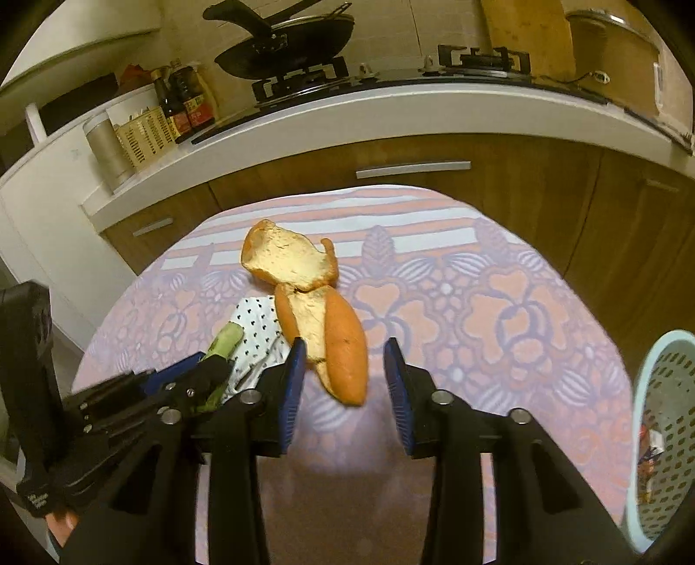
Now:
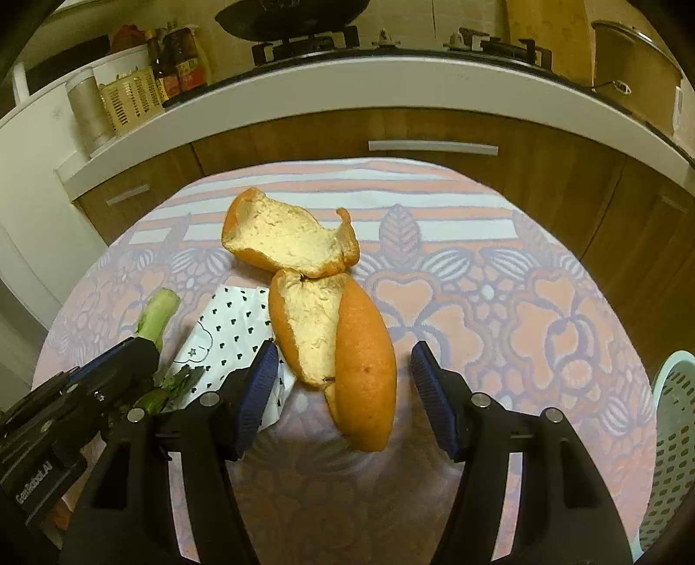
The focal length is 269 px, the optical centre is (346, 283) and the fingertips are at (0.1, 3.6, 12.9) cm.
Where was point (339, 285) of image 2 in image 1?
[322, 295]
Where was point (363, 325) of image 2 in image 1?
[342, 323]
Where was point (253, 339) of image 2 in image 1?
[267, 333]
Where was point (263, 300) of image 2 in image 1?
[271, 305]
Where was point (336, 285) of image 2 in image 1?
[320, 295]
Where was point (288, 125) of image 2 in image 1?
[288, 163]
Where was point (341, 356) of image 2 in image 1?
[327, 344]
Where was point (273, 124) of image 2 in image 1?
[276, 163]
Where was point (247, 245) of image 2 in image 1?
[260, 265]
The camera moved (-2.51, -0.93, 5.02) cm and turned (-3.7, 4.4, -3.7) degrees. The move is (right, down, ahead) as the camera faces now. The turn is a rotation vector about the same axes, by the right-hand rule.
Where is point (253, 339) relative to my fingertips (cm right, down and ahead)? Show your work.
In image 1: (267, 333)
Lens distortion: small
Without the rotation = (267, 333) rotated by (3.7, -4.4, 3.7) degrees = (242, 310)
Disparity in y = 310 − 339 = -29 px
Pixels from centre = 310 − 283 = 27 px
Depth = (focal length × move down − pixels from centre × move ahead) / disparity = (269 × (-0.93) − 27 × 5.02) / (-29) = (-250.17 − 135.54) / (-29) = -385.71 / (-29) = 13.3 cm
Right of the camera ≈ -4.9 cm
Down from the camera ≈ 2.9 cm
From the fingertips = (right, down, depth) − fingertips = (-4.9, 2.9, 13.3) − (0.1, 3.6, 12.9) = (-5.0, -0.7, 0.4) cm
Would closing now pinch that exact spot? maybe
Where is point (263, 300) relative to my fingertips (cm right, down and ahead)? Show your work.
In image 1: (271, 305)
Lens distortion: small
Without the rotation = (271, 305) rotated by (3.7, -4.4, 3.7) degrees = (248, 282)
Disparity in y = 282 − 300 = -18 px
Pixels from centre = 282 − 283 = -1 px
Depth = (focal length × move down − pixels from centre × move ahead) / disparity = (269 × (-0.93) − (-1) × 5.02) / (-18) = (-250.17 − (-5.02)) / (-18) = -245.15 / (-18) = 13.6 cm
Right of the camera ≈ -4.4 cm
Down from the camera ≈ 0.9 cm
From the fingertips = (right, down, depth) − fingertips = (-4.4, 0.9, 13.6) − (0.1, 3.6, 12.9) = (-4.5, -2.7, 0.7) cm
Would closing now pinch that exact spot? no
